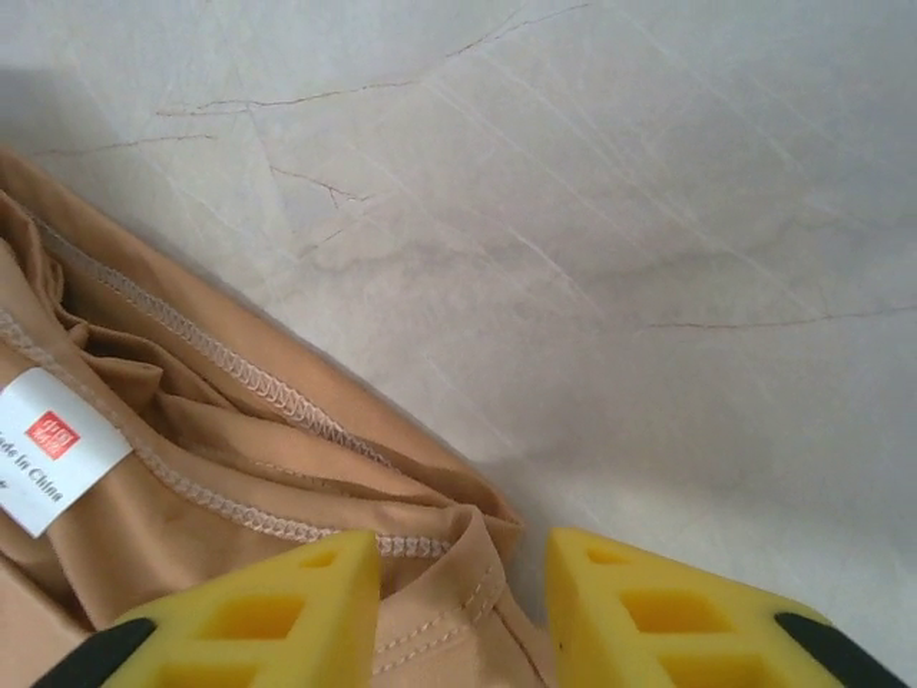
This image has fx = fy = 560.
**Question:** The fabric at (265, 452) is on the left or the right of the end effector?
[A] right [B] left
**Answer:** B

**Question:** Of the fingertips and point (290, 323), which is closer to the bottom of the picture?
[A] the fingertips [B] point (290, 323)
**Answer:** A

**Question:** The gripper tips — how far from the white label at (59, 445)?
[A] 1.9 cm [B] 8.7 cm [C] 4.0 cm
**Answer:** B

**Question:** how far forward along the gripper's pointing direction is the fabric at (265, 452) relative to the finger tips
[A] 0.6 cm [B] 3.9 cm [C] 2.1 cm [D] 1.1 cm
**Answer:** B

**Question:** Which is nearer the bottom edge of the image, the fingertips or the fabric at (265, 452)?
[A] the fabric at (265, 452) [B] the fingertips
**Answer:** B

